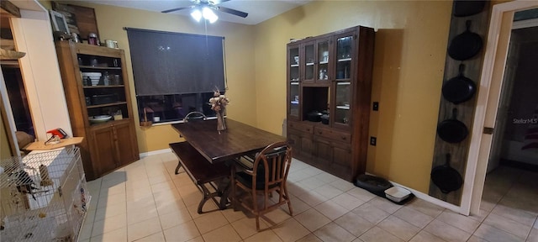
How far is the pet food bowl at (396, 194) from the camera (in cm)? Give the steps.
Edge pixels: (384, 190), (408, 197)
True size ≈ 28.7 cm
Size in pixels = √((408 − 384)² + (197 − 190)²) = 25 px
Focal length ≈ 220 px
Depth = focal length × true size / size in pixels = 220 × 28.7 / 25 = 252.6 cm
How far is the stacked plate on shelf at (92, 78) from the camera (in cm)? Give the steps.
Edge pixels: (81, 75), (101, 75)
True size ≈ 29.7 cm
Size in pixels = 101 − 81 = 20 px
Depth = focal length × true size / size in pixels = 220 × 29.7 / 20 = 326.7 cm
